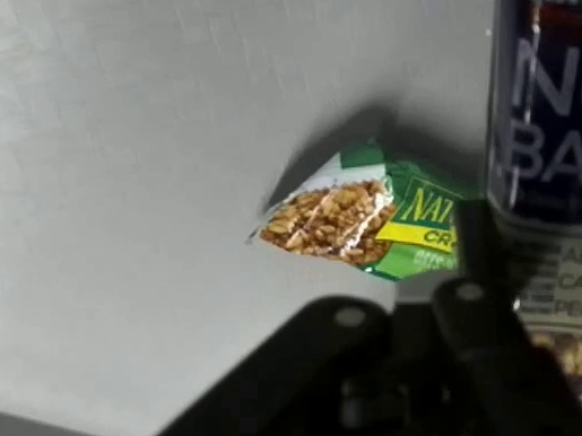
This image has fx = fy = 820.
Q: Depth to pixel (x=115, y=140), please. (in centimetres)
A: Roughly 26.3 cm.
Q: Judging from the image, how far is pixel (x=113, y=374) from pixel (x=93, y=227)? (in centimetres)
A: Roughly 6.4 cm.
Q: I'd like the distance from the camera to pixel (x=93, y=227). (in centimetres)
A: Roughly 27.9 cm.
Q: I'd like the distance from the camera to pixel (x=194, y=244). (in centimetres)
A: Roughly 28.8 cm.
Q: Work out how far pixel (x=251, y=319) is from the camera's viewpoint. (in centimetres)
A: Roughly 30.9 cm.
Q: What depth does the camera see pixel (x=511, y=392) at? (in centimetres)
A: Roughly 9.3 cm.
